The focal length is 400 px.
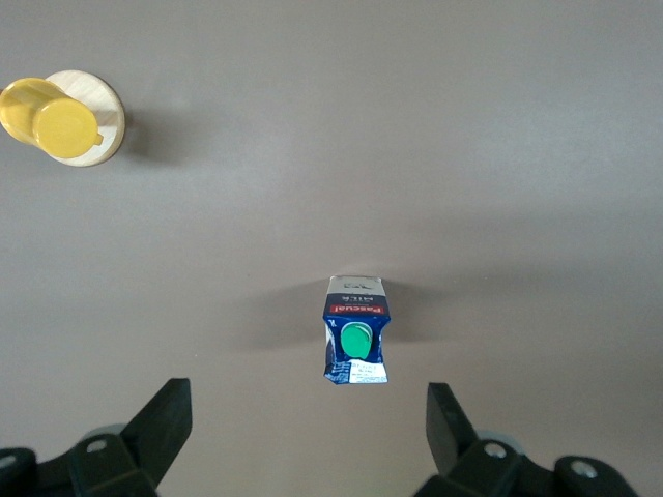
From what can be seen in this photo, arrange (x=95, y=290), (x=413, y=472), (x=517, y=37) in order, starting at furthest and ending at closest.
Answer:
(x=413, y=472) > (x=95, y=290) > (x=517, y=37)

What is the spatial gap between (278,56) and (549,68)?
0.376 m

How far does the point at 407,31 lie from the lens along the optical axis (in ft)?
1.793

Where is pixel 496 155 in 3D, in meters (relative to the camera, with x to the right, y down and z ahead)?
(0.231, -0.139, 0.570)

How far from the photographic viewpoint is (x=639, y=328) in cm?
60.6

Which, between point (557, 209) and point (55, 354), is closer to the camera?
point (557, 209)

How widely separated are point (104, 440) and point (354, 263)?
0.502m

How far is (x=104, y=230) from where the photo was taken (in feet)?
1.964

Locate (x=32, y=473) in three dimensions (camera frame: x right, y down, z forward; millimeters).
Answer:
(-75, 55, 99)

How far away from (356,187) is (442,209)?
0.129 metres

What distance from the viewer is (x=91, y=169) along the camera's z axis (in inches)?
23.03

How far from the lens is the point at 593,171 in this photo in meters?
0.571

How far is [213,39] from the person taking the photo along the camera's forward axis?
21.77 inches

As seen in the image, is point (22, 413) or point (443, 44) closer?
point (443, 44)

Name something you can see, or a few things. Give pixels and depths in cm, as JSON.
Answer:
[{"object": "milk", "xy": [357, 329], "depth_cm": 40.6}]

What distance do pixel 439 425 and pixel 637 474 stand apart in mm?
747

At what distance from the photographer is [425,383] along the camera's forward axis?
627 mm

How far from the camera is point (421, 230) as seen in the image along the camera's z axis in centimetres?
58.9
